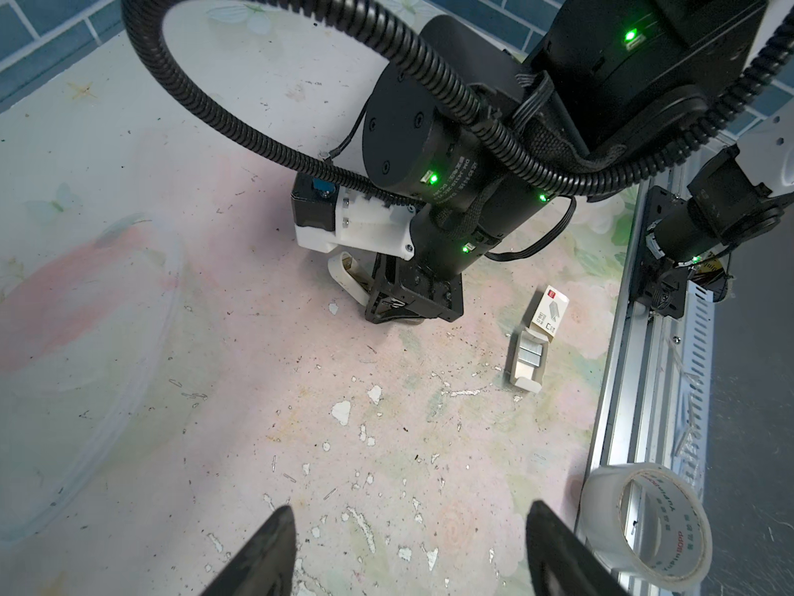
Question: Measuring sideways from the printed box seen at 550,312, which edge of the frame, right or left, could a ruler reach in the shortest distance?
Answer: right

Question: From the camera's view, to sweep the white stapler seen at 345,273 away from the gripper, do you sweep to the left?
Answer: yes

